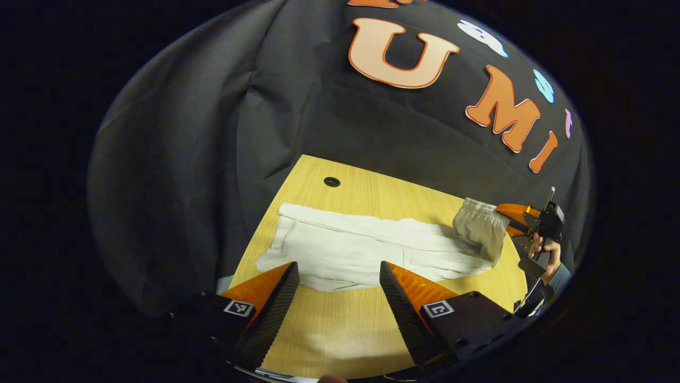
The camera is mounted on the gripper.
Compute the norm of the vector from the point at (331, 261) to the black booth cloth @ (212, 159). 48.3 cm
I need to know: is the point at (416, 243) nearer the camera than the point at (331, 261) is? No
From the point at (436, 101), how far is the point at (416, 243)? 50.2 cm
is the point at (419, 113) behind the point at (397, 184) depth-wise No
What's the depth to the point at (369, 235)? 41.3 cm
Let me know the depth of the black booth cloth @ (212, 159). 41.6 cm
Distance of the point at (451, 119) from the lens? 43.1 cm
